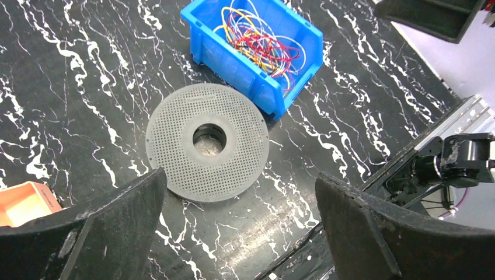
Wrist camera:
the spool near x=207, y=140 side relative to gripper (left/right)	Left
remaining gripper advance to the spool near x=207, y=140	22.3 cm
